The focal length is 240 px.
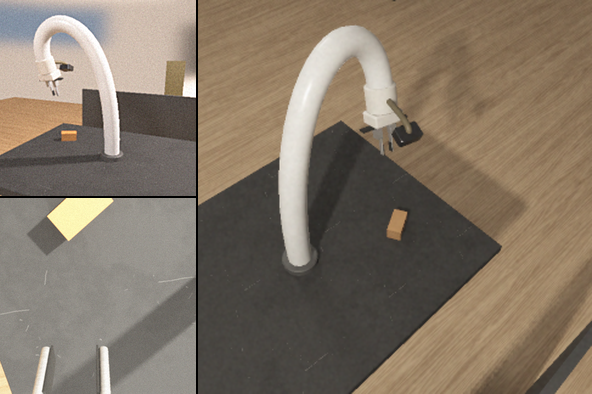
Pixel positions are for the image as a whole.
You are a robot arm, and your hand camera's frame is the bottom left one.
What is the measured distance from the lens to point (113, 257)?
334mm

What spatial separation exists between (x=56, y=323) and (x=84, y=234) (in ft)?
0.453

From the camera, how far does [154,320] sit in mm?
373

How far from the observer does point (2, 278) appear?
0.327 metres

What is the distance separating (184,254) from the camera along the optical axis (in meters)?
0.344

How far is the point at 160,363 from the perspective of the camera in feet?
1.316

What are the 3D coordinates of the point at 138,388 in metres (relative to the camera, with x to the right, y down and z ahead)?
(0.071, 0.162, 0.414)

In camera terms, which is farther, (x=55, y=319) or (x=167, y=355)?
(x=167, y=355)

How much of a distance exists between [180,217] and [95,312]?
180mm

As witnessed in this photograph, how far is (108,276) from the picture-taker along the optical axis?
1.124 feet

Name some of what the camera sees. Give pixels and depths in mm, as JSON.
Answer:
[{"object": "block", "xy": [77, 214], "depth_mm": 276}]

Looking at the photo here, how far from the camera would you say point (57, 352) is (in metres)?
0.374

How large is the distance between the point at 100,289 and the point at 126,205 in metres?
0.121

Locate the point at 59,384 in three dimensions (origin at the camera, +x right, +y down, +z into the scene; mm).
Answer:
(-64, 149, 394)

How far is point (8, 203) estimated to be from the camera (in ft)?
0.976

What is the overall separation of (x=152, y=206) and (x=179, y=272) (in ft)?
0.338
